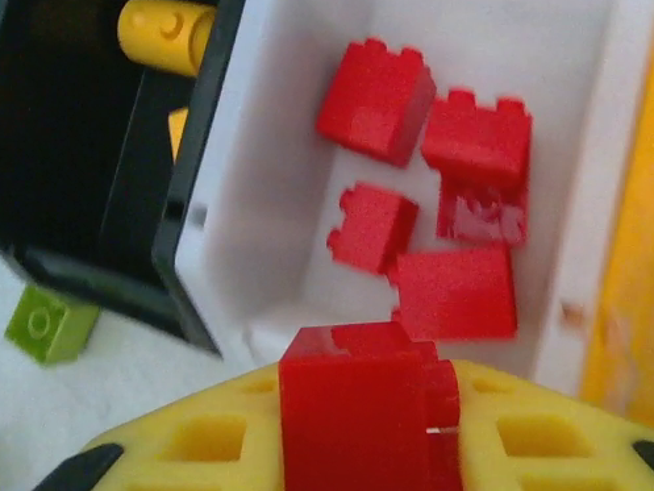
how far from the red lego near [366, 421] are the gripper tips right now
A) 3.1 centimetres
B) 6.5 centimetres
A) 3.1 centimetres

